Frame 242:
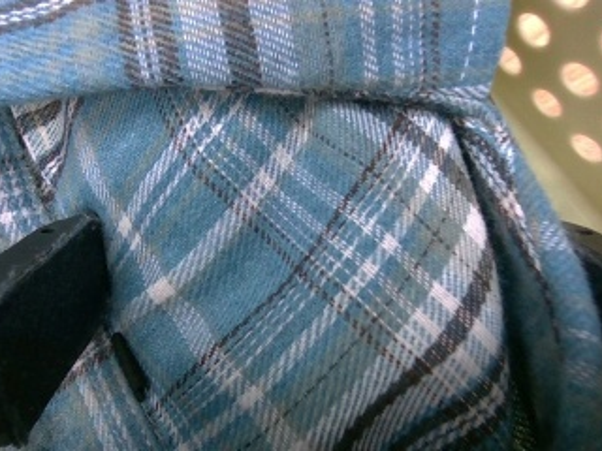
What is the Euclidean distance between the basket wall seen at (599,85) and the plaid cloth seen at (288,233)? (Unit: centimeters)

11.5 cm

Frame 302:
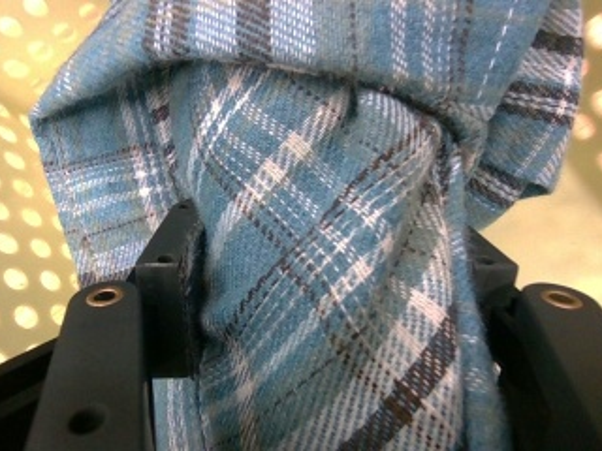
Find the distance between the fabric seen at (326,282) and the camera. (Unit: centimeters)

7.4 cm

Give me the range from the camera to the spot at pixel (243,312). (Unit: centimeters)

8.0 cm

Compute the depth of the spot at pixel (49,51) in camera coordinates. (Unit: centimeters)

17.9 cm

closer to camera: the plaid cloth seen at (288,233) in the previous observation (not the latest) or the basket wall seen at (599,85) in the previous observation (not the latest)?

The plaid cloth

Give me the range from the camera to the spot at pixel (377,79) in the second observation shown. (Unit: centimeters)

7.9 cm

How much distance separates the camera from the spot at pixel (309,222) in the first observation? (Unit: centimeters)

7.3 cm

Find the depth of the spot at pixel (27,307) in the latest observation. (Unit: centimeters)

13.7 cm

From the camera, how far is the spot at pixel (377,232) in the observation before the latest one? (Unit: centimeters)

7.1 cm

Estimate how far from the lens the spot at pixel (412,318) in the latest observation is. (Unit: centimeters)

7.2 cm

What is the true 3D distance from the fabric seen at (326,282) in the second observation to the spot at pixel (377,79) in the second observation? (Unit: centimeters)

4.0 cm

